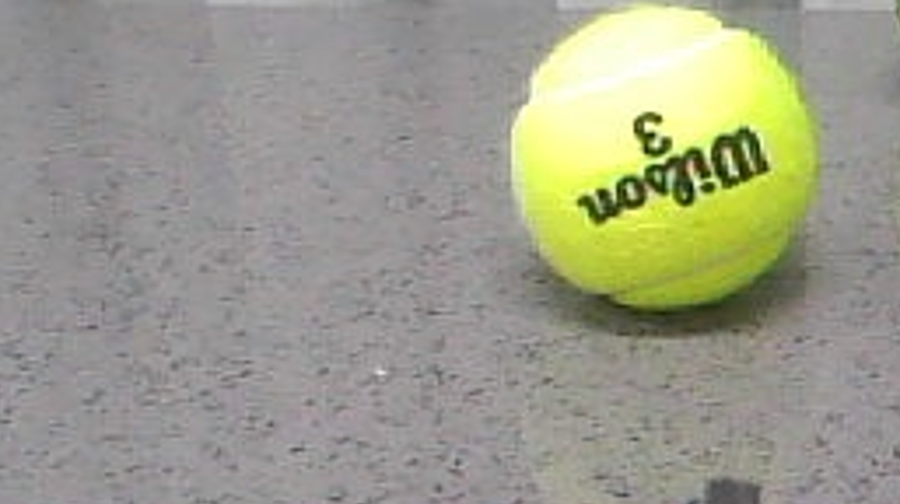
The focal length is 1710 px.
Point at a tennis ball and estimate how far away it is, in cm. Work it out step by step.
Position in the image: (667, 134)
Endpoints: (526, 101), (800, 216)
Span in pixels = sqrt((800 - 526)**2 + (216 - 101)**2) = 297 px
Real span ~ 6.8 cm
Distance = focal length * real span / span in pixels = 1710 * 6.8 / 297 = 39.2 cm
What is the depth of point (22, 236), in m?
0.461
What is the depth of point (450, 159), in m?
0.515
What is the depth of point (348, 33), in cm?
65.2
